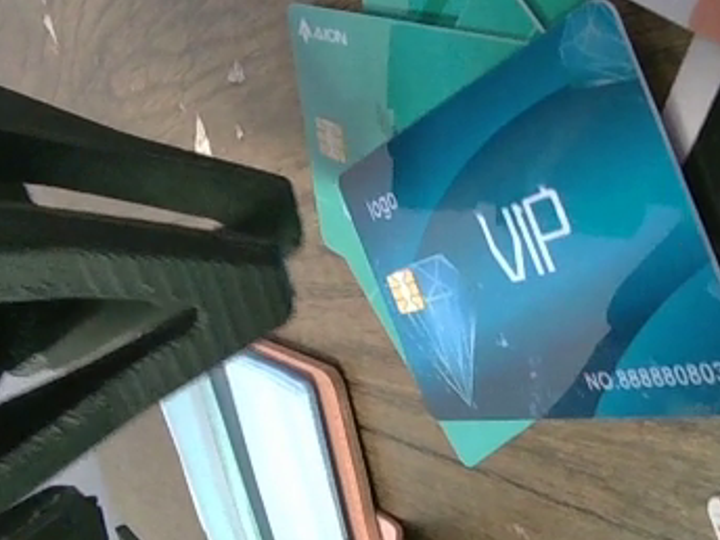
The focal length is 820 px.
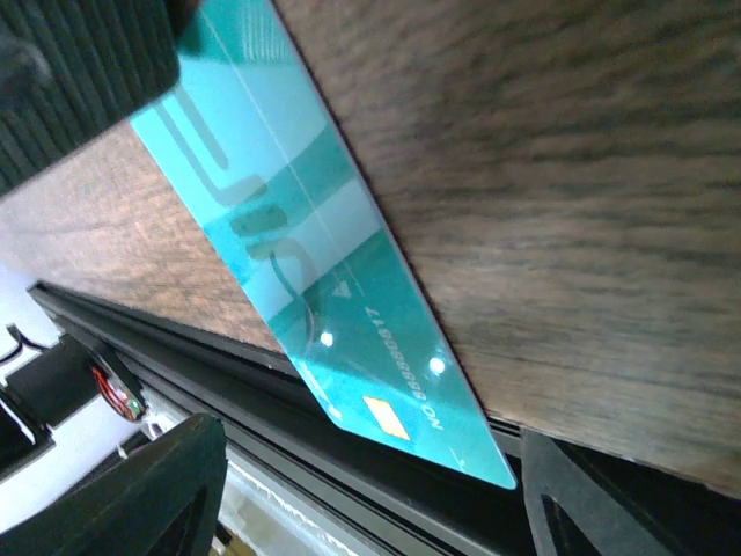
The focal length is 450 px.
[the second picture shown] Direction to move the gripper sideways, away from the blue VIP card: right.
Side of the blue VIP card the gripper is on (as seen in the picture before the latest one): left
